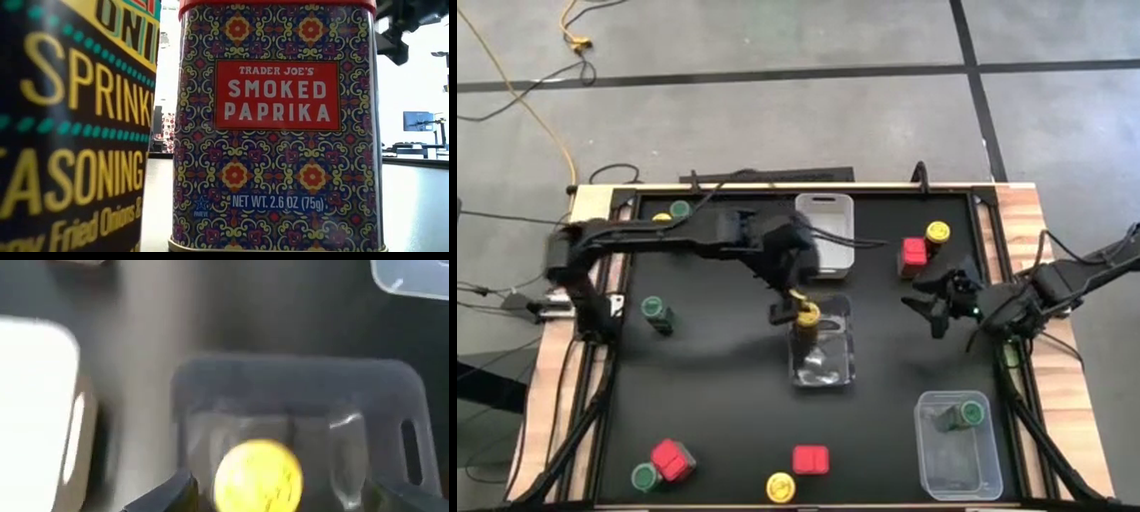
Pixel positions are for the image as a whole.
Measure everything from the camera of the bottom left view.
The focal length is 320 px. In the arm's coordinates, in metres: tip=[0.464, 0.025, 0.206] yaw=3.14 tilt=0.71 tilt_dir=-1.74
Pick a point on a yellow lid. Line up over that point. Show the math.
Yellow lid: at (259, 486)
Spot straight below the gripper: (251, 508)
Error right in the image ≈ 0.004 m
Error up in the image ≈ 0.012 m
Image right, in the arm's axes = (cos(yaw), sin(yaw)) = (cos(3.14), sin(3.14)) = (-1.000, 0.002)
Image up, in the arm's axes = (-sin(yaw), cos(yaw)) = (-0.002, -1.000)
Move = error right × image right + error up × image up = 0.004 × (-1.000, 0.002) + 0.012 × (-0.002, -1.000) = (-0.004, -0.012) m
New position = tip + move = (0.464, 0.025) + (-0.004, -0.012) = (0.460, 0.013) m
Length of the move = √((-0.004)² + (-0.012)²) = 0.013 m
Lined up before the move (within 0.02 m)? 0.013 < 0.02, so yes
